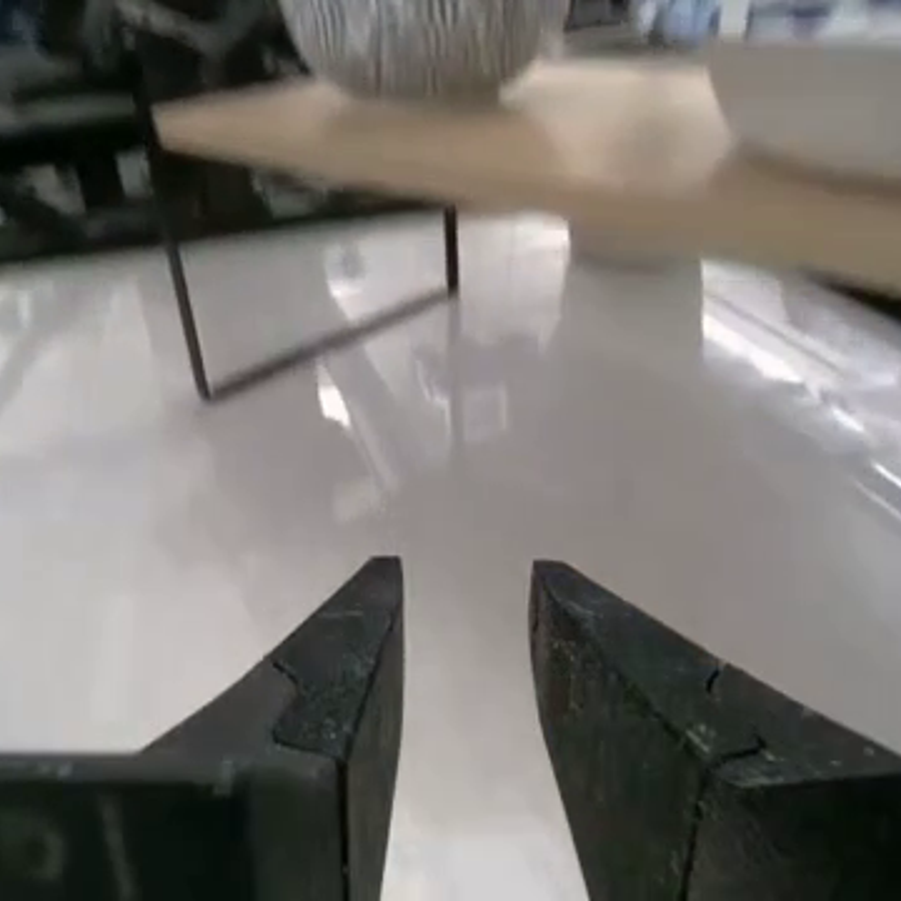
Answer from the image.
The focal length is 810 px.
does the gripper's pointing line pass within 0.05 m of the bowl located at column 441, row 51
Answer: No.
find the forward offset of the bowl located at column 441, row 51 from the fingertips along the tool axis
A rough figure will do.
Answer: 25 cm.
